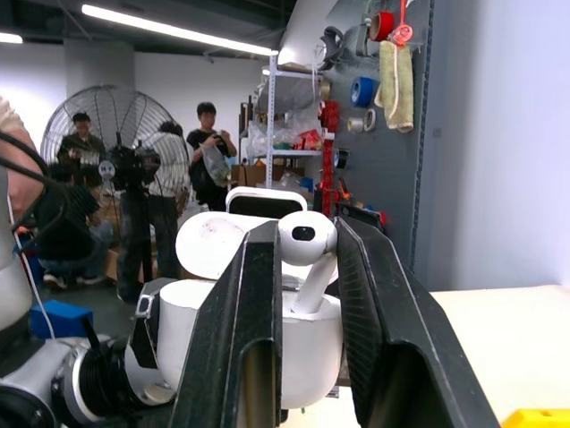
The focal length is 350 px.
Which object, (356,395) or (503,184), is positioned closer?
(356,395)

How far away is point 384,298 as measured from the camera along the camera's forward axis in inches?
2.47

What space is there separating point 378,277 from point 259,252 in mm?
24

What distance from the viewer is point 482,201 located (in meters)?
1.019

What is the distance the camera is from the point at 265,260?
2.82 inches

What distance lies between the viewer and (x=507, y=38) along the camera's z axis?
2.937 ft

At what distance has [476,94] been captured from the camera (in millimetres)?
996

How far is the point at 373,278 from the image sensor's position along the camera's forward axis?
66 millimetres

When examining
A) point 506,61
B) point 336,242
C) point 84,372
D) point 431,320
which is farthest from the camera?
point 506,61

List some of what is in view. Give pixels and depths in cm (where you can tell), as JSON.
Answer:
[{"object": "earbud", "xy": [306, 238], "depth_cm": 9.5}, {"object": "case", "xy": [308, 354]}]

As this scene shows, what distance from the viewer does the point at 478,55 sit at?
0.981 metres

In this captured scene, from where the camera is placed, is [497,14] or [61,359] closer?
[61,359]

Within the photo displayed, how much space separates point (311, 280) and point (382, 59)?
1.161 metres

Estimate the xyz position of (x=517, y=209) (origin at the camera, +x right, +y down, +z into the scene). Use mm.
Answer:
(603, -11, 912)

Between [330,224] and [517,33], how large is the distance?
41.81 inches

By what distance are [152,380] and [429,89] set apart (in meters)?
1.076

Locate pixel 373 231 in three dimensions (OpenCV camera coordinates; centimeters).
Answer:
(2.0, 0.4, 8.2)

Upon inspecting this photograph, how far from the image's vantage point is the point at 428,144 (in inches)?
42.38
